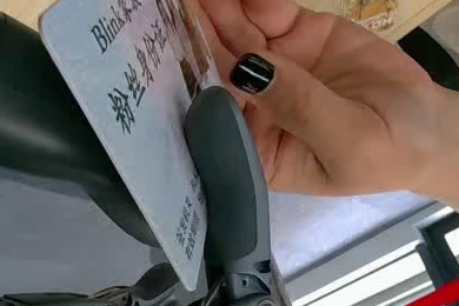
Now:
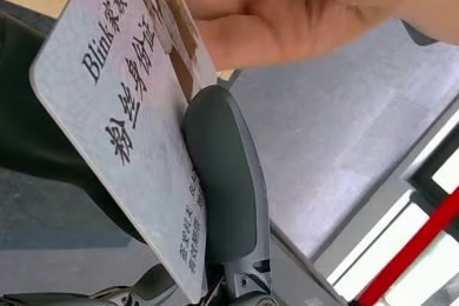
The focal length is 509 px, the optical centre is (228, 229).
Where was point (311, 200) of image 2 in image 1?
[319, 220]
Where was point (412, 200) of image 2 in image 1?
[417, 251]
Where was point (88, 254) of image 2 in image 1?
[86, 207]
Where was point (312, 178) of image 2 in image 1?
[327, 201]
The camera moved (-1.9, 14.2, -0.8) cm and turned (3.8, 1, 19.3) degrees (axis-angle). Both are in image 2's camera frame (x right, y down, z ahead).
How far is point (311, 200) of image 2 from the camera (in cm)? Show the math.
Same point in image 1: (319, 220)
Lens distortion: small
Corrected for the turn = (319, 220) rotated by (-3.8, -1, -19.3) degrees = (308, 225)
Shift in y = 225 - 200 = 25 px
Pixels from centre = 225 - 229 = -4 px
Depth = (focal length · move down - pixels from centre · move ahead) / shift = (509 · 14.2 - (-4) · (-0.8)) / 25 = (7227.8 - 3.2) / 25 = 7224.6 / 25 = 289.0 cm
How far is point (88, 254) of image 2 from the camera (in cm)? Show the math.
Same point in image 1: (86, 207)
Lens distortion: small
Corrected for the turn = (86, 207) rotated by (-3.8, -1, -19.3) degrees = (83, 290)
Shift in y = 290 - 254 = 36 px
Pixels from centre = 290 - 229 = 61 px
Depth = (focal length · move down - pixels from centre · move ahead) / shift = (509 · 14.2 - 61 · (-0.8)) / 36 = (7227.8 - (-48.8)) / 36 = 7276.6 / 36 = 202.1 cm
